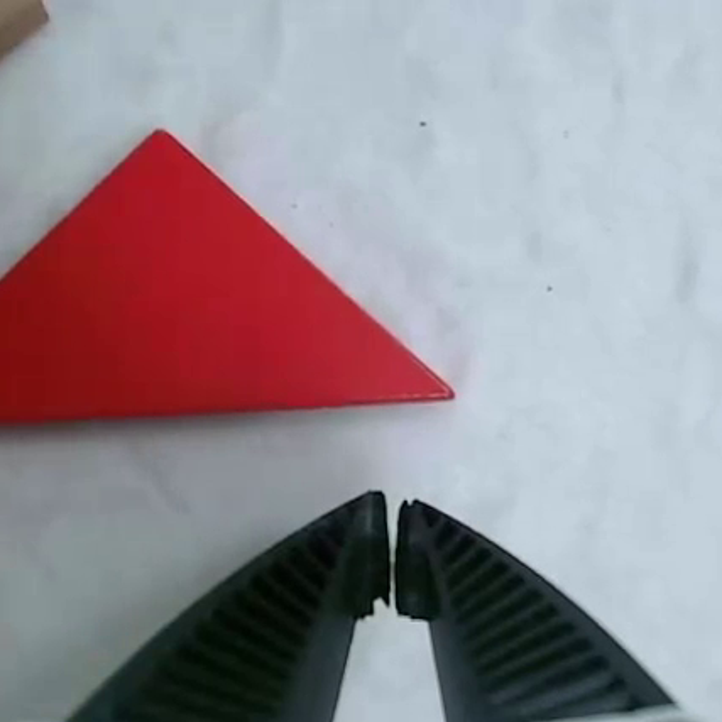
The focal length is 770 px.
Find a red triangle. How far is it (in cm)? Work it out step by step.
Pixel: (168, 305)
Edge pixels: (177, 139), (194, 414)
Size in the image = sqrt((194 - 177)**2 + (414 - 139)**2) = 276 px
Real size ~ 4.6 cm
Depth = focal length * real size / size in the image = 770 * 4.6 / 276 = 12.8 cm
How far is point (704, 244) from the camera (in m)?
0.153
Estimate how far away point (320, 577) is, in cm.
10.8
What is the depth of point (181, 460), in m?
0.133
